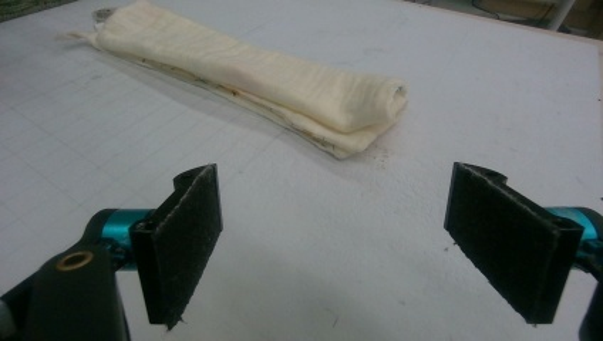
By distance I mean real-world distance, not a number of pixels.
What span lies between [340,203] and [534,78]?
9.30 inches

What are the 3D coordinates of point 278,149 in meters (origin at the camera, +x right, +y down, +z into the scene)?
(-0.016, -0.014, 0.210)

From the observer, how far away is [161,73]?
0.916ft

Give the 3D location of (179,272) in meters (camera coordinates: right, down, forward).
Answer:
(-0.029, 0.025, 0.074)

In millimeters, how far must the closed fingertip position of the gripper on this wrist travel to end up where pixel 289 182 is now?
79

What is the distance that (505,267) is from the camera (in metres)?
0.076

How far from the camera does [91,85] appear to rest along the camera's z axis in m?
0.265

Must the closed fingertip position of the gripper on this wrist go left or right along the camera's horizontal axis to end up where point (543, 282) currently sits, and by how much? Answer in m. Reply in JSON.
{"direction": "right", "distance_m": 0.043}

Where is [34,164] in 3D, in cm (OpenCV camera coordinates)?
(-17.3, -0.4, 19.9)

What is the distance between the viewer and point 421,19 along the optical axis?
1.219 ft

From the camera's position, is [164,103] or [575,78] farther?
[575,78]

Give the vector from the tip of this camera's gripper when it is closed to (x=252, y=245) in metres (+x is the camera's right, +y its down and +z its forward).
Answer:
(-0.034, 0.032, 0.048)

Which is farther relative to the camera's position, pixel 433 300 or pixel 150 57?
pixel 150 57

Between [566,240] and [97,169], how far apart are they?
22.8 cm

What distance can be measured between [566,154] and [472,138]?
0.198ft

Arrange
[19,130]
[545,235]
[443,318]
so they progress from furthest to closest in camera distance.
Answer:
[19,130]
[443,318]
[545,235]

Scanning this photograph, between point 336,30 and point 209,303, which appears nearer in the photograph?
point 209,303

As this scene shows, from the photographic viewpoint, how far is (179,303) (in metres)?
0.074

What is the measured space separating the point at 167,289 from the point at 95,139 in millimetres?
193

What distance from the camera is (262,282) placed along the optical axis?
0.481ft

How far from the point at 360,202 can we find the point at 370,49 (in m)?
0.200

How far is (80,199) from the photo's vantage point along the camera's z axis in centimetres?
17.9

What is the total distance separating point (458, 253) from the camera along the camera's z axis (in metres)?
0.157

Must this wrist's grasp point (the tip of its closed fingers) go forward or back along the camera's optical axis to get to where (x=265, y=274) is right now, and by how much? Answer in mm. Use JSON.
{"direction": "forward", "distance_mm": 36}

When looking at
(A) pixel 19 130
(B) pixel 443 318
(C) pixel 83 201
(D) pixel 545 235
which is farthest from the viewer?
(A) pixel 19 130

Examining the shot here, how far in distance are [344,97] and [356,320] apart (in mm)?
144

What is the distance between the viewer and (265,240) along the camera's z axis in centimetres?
16.2
